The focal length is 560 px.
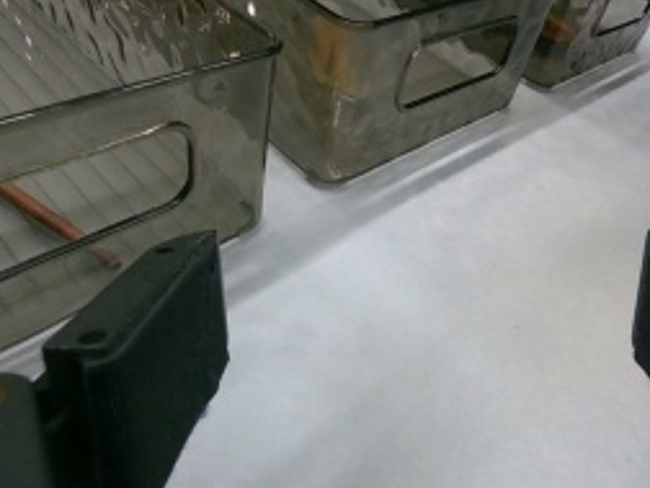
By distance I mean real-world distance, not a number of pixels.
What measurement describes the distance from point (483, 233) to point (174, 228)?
0.419 ft

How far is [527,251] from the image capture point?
233 millimetres

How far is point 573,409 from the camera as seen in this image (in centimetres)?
18.1

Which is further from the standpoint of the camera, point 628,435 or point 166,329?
point 628,435

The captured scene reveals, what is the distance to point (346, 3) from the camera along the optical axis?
384mm

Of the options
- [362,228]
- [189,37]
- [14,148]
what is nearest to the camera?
[14,148]

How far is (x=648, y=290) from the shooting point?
0.294ft

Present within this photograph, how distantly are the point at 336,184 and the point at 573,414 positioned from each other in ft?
0.433

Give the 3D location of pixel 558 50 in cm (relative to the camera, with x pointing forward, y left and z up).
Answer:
(32.1, -14.2, 11.8)

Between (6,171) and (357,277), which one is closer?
(6,171)

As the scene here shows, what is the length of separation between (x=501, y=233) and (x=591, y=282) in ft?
0.140

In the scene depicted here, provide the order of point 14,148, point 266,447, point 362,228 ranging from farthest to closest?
1. point 362,228
2. point 266,447
3. point 14,148

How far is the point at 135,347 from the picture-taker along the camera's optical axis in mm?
69

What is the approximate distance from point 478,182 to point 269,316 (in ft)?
0.418

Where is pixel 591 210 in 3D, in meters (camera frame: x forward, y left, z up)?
(0.260, -0.131, 0.016)

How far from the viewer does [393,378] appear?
0.182m

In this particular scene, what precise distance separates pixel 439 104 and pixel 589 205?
0.294 feet

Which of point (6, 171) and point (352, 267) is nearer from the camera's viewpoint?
point (6, 171)

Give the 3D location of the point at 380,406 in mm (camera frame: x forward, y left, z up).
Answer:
(175, -18, -50)

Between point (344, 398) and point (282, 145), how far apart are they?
4.79 inches

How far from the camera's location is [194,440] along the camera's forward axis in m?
0.162

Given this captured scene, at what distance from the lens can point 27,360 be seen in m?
0.172

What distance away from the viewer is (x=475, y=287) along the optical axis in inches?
8.46
